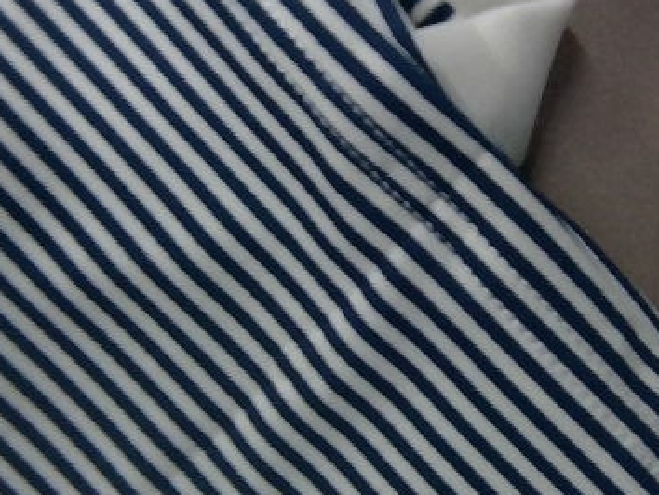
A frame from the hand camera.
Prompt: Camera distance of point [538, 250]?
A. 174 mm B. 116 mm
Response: A.

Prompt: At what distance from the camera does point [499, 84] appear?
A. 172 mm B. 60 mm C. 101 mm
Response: A.

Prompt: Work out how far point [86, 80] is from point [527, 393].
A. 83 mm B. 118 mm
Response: B.

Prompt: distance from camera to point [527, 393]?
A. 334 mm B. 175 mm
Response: B.

